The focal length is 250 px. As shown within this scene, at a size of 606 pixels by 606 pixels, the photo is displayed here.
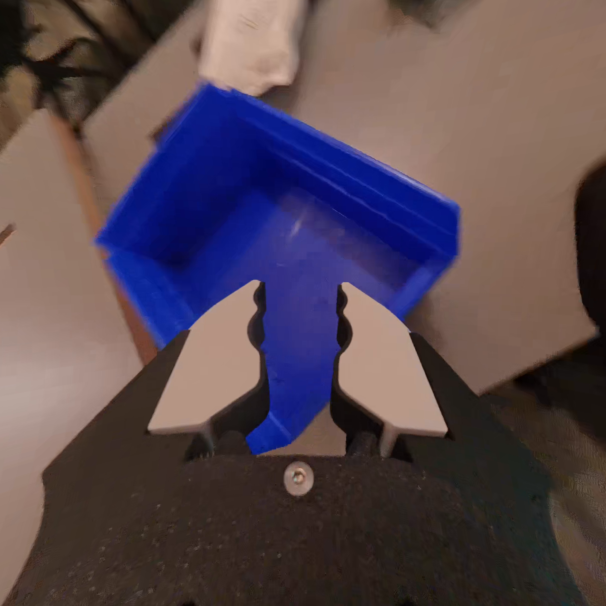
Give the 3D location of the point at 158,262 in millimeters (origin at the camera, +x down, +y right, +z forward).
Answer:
(-55, -196, 344)

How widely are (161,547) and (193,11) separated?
0.718 m

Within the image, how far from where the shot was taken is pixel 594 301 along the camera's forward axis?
233 mm

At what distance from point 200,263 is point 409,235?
278 millimetres

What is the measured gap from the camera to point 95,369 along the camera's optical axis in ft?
1.160

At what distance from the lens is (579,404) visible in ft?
0.870

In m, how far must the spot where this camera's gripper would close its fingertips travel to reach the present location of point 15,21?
2.222

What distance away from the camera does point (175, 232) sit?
0.341 m

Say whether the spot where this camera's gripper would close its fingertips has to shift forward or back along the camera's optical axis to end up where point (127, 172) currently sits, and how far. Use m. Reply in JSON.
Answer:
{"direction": "forward", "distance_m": 0.319}

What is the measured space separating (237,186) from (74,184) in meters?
0.285

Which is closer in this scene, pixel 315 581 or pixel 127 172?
pixel 315 581

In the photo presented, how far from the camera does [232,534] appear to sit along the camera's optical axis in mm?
42

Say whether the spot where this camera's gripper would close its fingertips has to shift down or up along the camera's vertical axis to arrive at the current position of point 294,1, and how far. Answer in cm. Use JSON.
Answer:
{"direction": "up", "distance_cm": 38.0}

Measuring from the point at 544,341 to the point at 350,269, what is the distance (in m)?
0.202

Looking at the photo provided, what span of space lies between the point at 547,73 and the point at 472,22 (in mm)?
111

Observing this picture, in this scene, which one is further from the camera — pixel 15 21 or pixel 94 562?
pixel 15 21

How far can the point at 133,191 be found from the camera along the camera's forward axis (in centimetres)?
27.3

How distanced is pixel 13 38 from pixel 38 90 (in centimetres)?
35.2

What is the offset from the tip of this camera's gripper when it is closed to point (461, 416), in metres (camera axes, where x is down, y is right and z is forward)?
(0.038, 0.042, -0.078)

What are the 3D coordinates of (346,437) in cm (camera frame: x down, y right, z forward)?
(15.6, 5.1, 29.4)

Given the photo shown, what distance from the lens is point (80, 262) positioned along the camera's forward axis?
0.385 m

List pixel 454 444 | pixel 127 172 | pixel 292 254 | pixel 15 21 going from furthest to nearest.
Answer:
pixel 15 21
pixel 127 172
pixel 292 254
pixel 454 444

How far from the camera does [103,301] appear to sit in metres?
0.361

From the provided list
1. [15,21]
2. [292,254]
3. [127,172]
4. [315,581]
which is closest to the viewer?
[315,581]

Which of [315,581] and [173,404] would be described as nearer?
[315,581]

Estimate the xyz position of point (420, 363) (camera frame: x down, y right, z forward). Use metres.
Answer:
(0.019, 0.037, 0.081)

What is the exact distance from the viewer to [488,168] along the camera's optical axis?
0.282m
